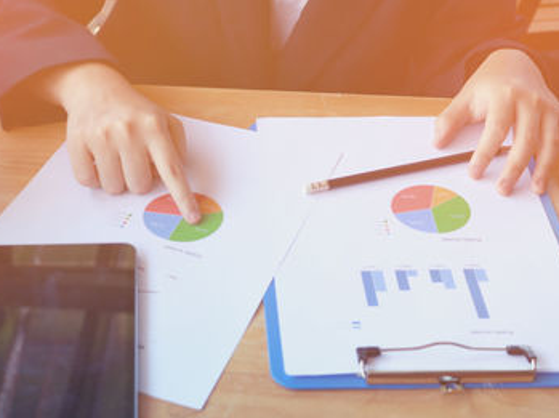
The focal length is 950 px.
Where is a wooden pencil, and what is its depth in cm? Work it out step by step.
Pixel: (391, 172)
Opposite edges: (306, 189), (508, 148)
Span in the image = √((508 - 306)² + (189 - 148)²) = 206 px
Real span ≈ 15.5 cm
Distance from the camera = focal length · real span / span in the image = 950 · 15.5 / 206 = 71.5 cm
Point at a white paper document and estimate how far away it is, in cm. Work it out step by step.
Pixel: (170, 253)
Opposite edges: (45, 167), (253, 311)
Span in the image = √((253 - 45)² + (311 - 167)²) = 253 px
Real span ≈ 17.6 cm
Distance from the camera = focal length · real span / span in the image = 950 · 17.6 / 253 = 66.1 cm
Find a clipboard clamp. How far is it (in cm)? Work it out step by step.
Pixel: (446, 375)
Opposite edges: (359, 367), (535, 367)
Span in the image = 535 - 359 = 176 px
Real span ≈ 11.0 cm
Distance from the camera = focal length · real span / span in the image = 950 · 11.0 / 176 = 59.4 cm
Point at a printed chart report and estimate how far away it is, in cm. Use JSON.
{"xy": [420, 260], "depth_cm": 66.3}
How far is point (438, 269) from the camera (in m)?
0.66
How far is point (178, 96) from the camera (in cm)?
81.2
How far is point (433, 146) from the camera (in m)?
0.78
